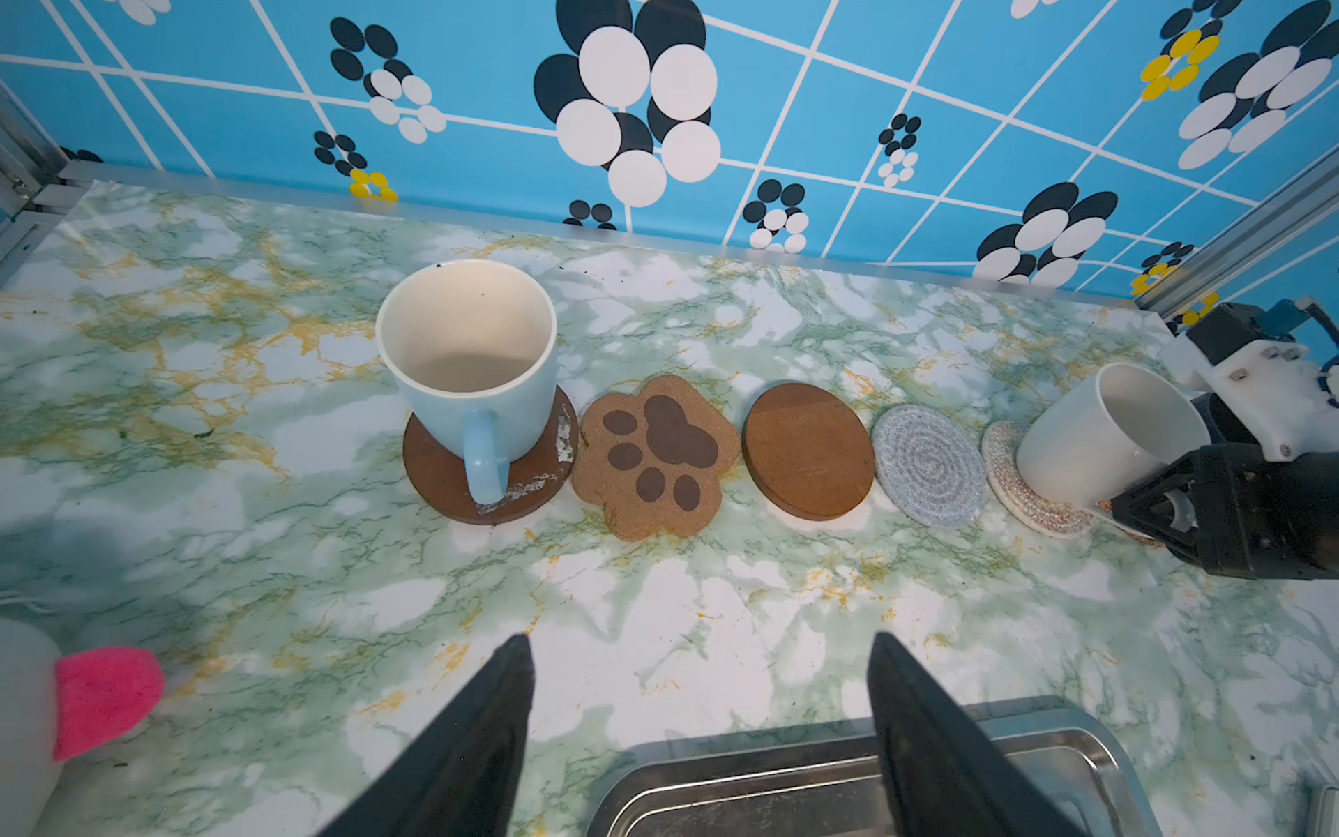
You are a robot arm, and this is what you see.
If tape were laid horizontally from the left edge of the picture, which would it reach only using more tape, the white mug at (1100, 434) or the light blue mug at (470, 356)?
the white mug

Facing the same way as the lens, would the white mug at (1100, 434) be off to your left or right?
right

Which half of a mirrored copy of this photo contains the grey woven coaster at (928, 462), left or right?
left

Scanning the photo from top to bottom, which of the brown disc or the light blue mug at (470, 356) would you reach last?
the brown disc

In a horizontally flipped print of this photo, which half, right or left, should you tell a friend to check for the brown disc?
right

